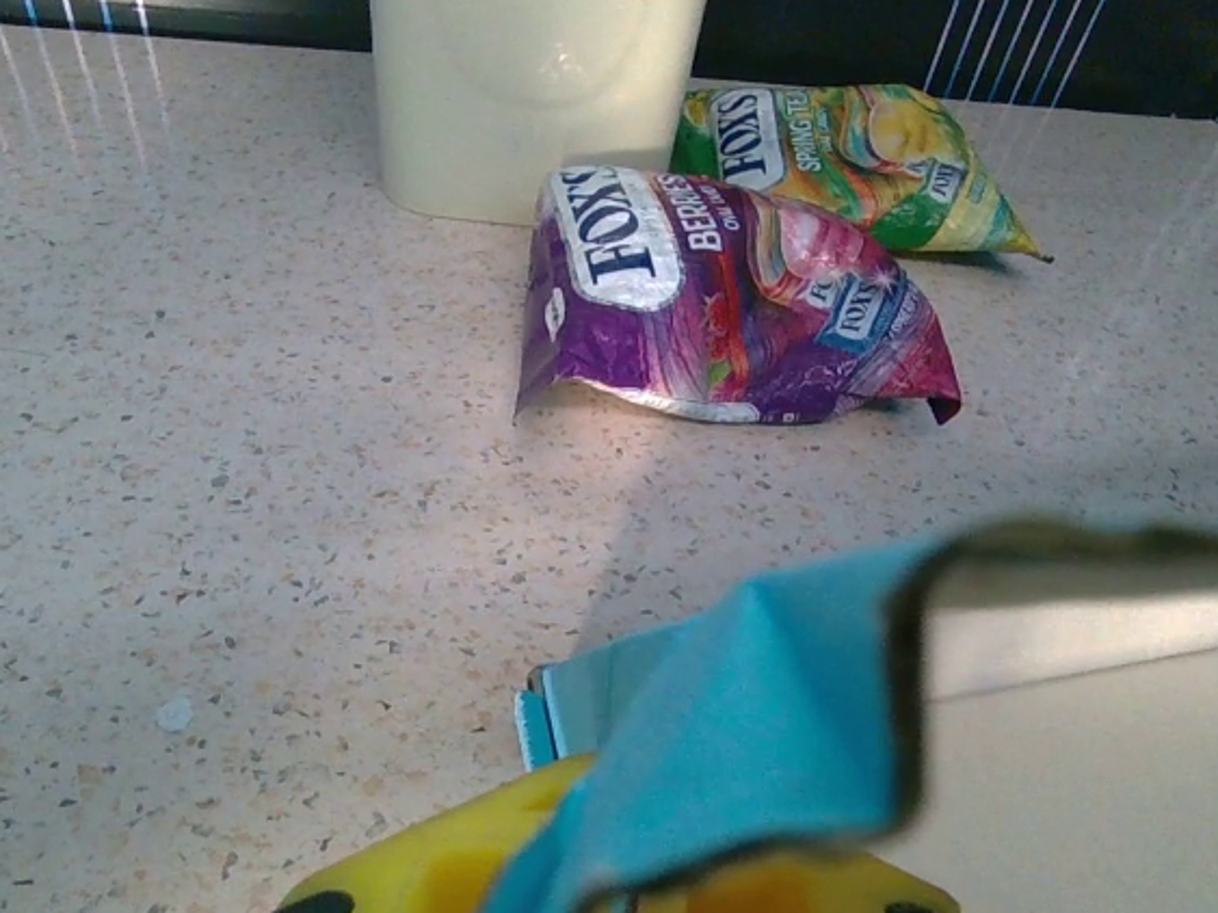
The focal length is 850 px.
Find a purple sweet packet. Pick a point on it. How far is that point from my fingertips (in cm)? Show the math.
Where the fingertips would meet: pixel (617, 812), depth ~ 9.3 cm
Purple sweet packet: pixel (695, 297), depth ~ 25.6 cm
Ahead = object depth - fingertip depth = 25.6 - 9.3 = 16.3 cm
Right of the fingertips ~ 2.6 cm
Down from the fingertips ~ -9.7 cm
Distance = sqrt(ahead**2 + right**2 + down**2) = sqrt(16.3**2 + 2.6**2 + (-9.7)**2) = 19.1 cm
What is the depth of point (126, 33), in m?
0.467
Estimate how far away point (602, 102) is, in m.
0.315
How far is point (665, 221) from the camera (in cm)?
26.9
